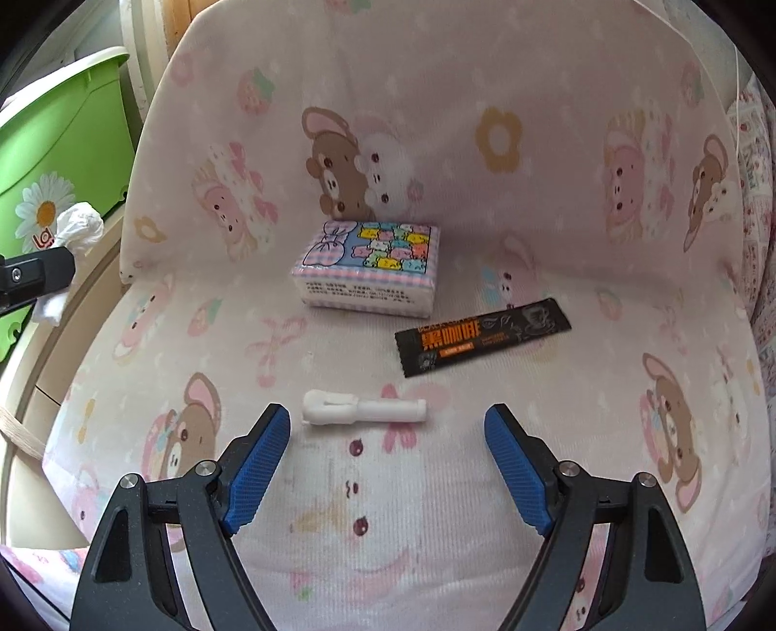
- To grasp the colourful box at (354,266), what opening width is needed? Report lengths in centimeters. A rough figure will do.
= 7
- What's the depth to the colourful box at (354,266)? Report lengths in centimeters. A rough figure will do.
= 14
